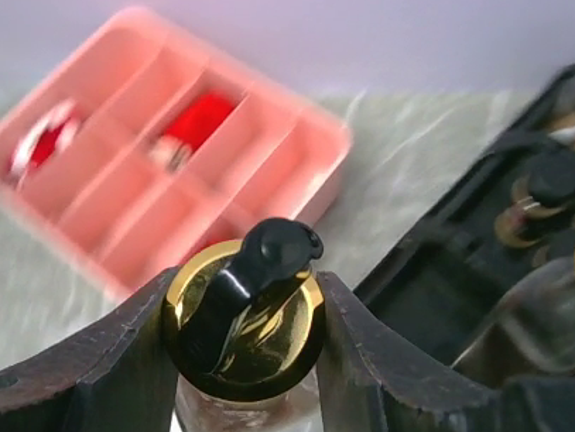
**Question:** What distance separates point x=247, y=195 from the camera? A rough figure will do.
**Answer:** 52 cm

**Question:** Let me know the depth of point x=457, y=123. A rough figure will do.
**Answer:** 58 cm

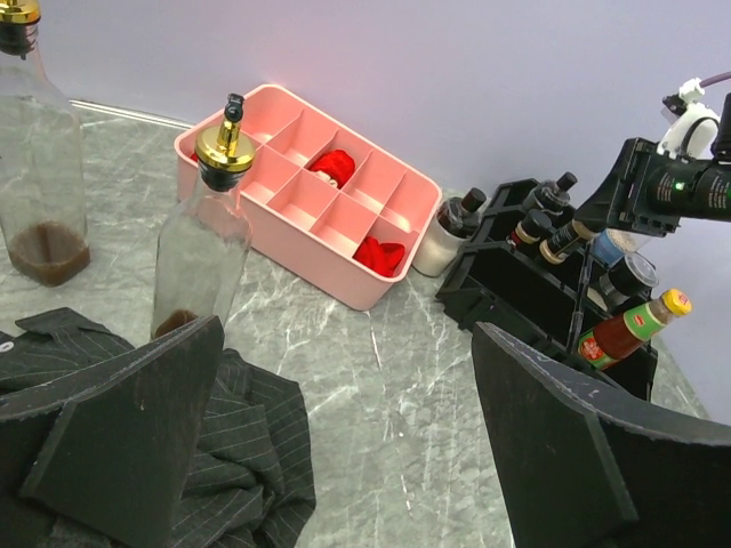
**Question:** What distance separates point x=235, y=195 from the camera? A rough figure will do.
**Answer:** 29 cm

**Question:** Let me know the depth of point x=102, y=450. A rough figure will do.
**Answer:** 8 cm

